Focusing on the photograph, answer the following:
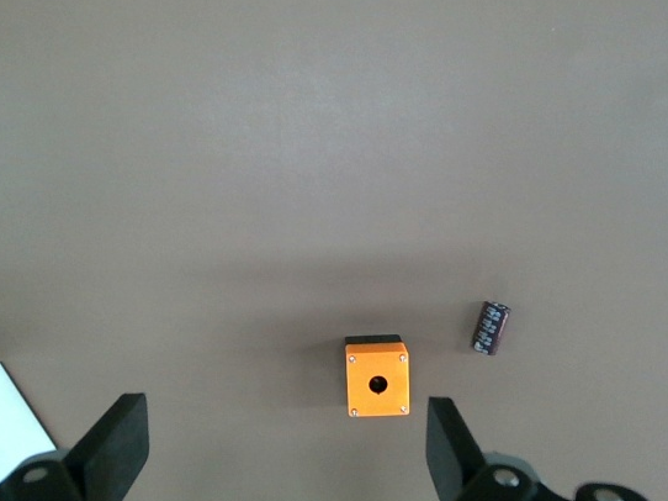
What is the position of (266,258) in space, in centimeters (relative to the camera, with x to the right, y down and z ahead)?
(-8.5, 1.0, 60.2)

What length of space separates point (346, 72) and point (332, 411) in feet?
1.416

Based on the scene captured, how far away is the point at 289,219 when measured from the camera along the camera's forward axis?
59.4cm

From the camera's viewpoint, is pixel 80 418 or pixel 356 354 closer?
pixel 356 354

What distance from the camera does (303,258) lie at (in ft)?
1.975

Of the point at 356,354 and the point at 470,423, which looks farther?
the point at 470,423

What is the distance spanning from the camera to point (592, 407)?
63.6cm

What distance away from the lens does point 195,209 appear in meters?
0.591

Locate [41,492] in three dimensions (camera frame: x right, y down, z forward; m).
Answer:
(-0.064, 0.053, 0.104)

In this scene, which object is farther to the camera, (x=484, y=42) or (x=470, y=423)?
(x=470, y=423)

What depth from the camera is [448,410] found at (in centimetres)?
13.8

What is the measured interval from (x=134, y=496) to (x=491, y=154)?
65.2 cm

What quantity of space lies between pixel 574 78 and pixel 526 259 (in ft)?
0.744

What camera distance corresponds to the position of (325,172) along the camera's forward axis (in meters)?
0.586

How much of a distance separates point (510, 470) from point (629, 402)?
644 mm

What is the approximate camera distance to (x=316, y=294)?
1.998 feet

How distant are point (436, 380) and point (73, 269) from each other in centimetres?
49.0

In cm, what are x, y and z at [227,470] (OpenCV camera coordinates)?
(-14.4, 29.6, 64.6)

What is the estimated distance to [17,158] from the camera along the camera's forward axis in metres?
0.579

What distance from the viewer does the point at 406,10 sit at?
558mm

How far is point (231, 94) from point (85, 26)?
0.193m
